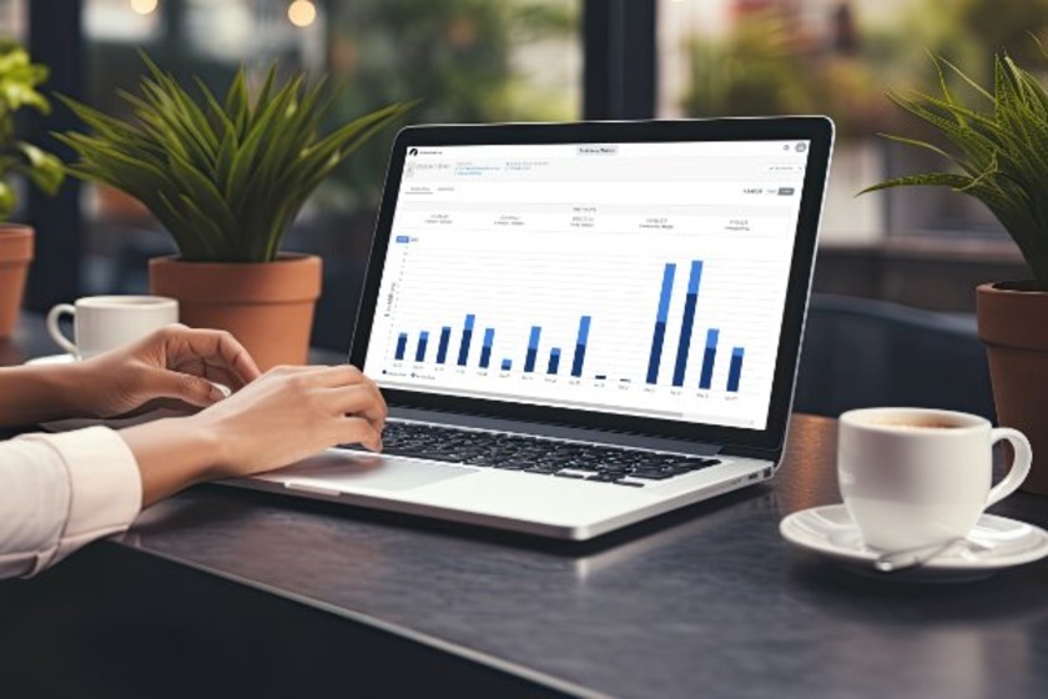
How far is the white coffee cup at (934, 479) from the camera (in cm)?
76.9
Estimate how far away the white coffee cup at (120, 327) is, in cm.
137.9
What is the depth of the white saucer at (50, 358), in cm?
151.0
